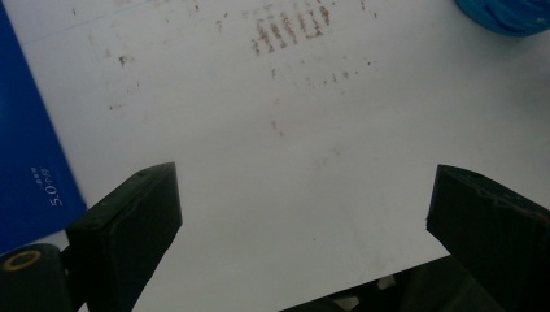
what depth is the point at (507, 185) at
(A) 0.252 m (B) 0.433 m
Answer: (A) 0.252 m
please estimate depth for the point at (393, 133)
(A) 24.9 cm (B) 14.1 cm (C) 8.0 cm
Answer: (A) 24.9 cm
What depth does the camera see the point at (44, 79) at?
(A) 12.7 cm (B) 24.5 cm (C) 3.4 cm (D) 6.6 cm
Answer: (B) 24.5 cm
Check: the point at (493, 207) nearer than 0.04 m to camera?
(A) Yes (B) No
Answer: (B) No
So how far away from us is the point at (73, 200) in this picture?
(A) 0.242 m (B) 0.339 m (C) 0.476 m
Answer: (A) 0.242 m
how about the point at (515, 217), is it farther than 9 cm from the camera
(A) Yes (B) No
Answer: (B) No
